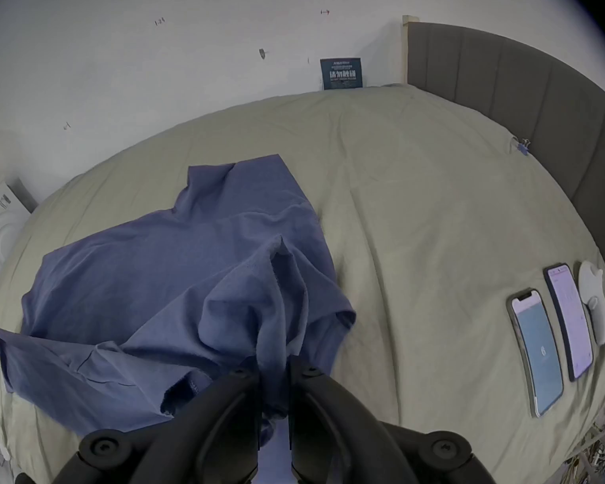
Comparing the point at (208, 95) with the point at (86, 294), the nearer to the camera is the point at (86, 294).
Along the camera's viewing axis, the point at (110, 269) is 258 millimeters out.
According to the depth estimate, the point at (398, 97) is 608 millimeters from the camera.
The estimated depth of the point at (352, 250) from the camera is 246 millimeters.
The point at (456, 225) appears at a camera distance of 256 millimeters.
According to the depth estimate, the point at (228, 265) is 247 millimeters from the camera.
